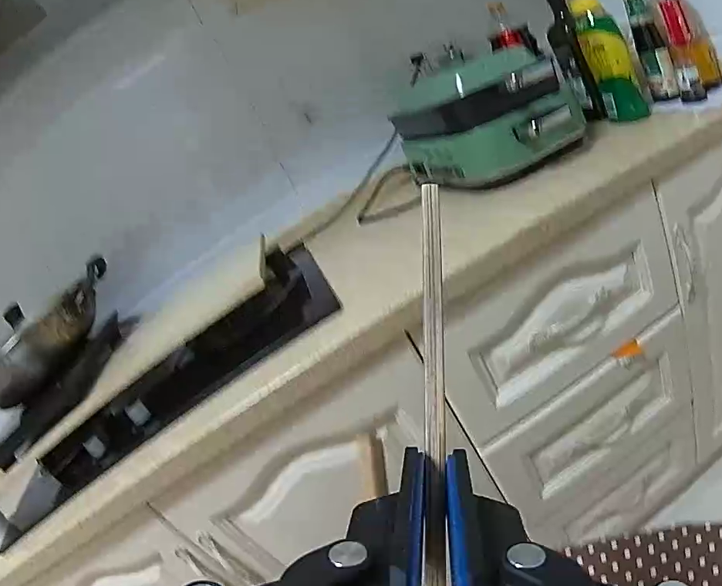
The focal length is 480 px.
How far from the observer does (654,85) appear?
0.696 metres

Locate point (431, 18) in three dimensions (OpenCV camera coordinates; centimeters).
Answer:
(13.7, -63.5, 95.6)

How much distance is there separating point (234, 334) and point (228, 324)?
16 millimetres

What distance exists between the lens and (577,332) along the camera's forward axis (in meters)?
0.592

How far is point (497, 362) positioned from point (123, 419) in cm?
53.1

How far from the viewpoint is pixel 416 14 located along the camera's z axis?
94.8 centimetres

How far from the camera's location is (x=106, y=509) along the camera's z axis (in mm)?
502

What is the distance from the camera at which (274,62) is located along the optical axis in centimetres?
92.7

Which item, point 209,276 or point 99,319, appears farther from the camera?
point 99,319

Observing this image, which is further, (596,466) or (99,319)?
(99,319)

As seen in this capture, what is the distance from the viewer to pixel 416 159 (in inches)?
32.82

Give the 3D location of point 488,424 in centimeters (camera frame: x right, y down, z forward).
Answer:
(16.9, 17.5, 60.0)

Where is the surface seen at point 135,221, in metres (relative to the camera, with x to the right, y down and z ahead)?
(-0.499, -0.165, 0.959)

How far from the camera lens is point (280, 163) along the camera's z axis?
99.4 cm

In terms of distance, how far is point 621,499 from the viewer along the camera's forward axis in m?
0.736

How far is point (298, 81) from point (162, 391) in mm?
680

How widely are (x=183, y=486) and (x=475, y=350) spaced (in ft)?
1.321

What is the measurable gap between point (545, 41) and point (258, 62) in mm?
644

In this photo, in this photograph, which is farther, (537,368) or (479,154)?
(479,154)

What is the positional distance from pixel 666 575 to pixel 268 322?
0.582 m

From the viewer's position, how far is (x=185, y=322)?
2.104 ft

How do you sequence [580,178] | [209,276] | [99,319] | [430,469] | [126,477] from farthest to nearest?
[99,319], [209,276], [580,178], [126,477], [430,469]

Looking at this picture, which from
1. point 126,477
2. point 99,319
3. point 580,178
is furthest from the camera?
point 99,319
